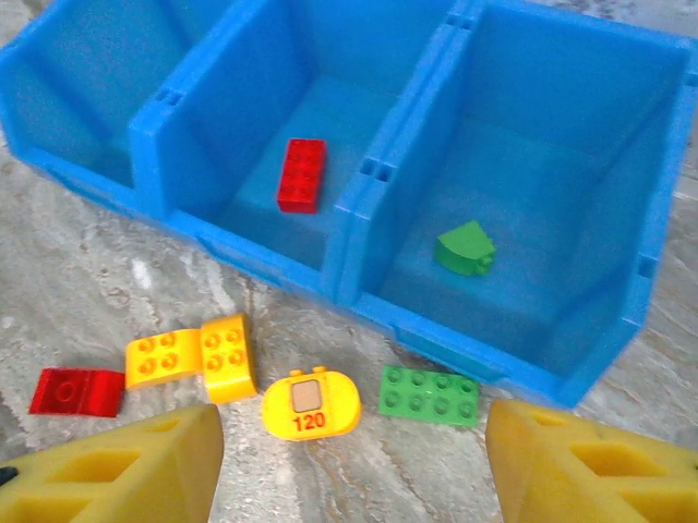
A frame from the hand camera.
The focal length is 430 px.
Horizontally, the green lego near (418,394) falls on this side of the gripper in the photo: right
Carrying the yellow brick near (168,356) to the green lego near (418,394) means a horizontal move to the right in the frame.
